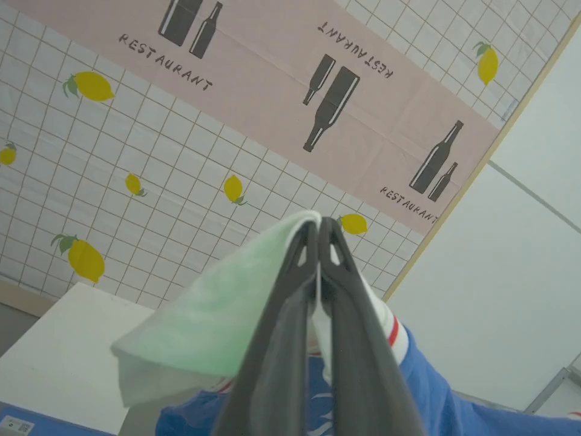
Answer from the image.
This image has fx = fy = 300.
<question>From where this photo was taken, how far away is the lemon-print wall located at (121, 163)? Report lengths in cm. A rough figure will do. Spell it out.</question>
<answer>sixty centimetres</answer>
<question>How far does point (227, 106) lie from the point of view of this shot? Report lengths in cm. A rough figure will do. Spell it out.</question>
<answer>fifty-eight centimetres</answer>
<question>So how far away from us is point (102, 60) in this picture? Report lengths in cm. A rough figure will do. Spell it out.</question>
<answer>fifty-three centimetres</answer>
<question>How far into the scene is point (538, 370), counting from the camera? Report lengths in cm. A rough figure will do. Spell it out.</question>
<answer>one hundred twenty-seven centimetres</answer>
